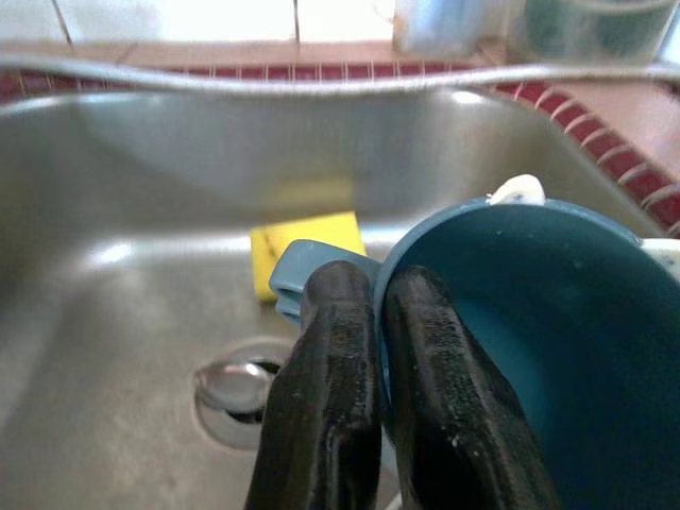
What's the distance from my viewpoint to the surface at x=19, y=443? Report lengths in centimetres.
25.8 cm
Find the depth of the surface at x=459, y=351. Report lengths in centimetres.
5.7 cm
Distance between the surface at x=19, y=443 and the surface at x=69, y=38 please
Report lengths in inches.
12.1 in
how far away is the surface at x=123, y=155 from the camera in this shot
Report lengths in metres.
0.322 m
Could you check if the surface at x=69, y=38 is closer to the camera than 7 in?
no
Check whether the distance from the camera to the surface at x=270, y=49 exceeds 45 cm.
no
